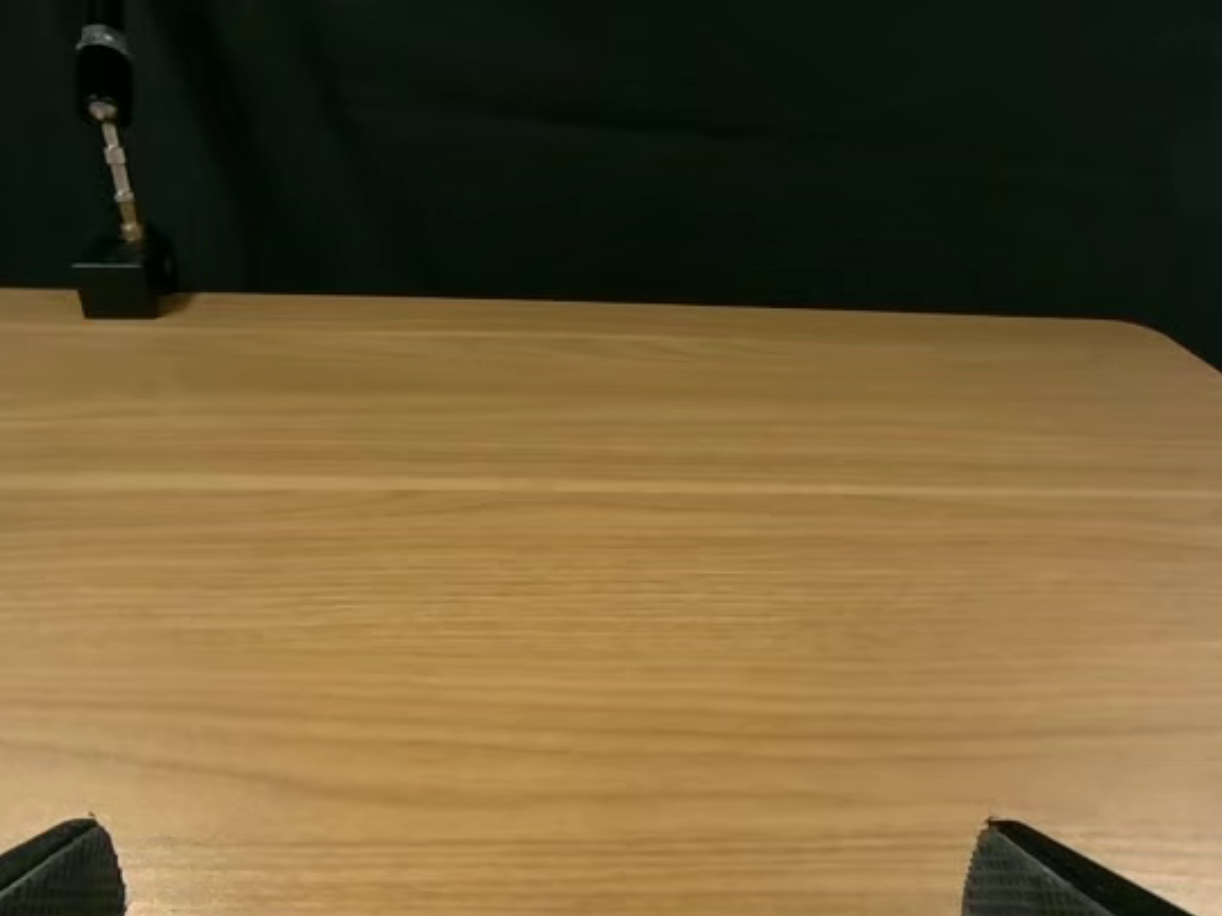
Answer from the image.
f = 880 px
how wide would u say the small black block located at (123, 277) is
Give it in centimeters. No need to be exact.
6cm

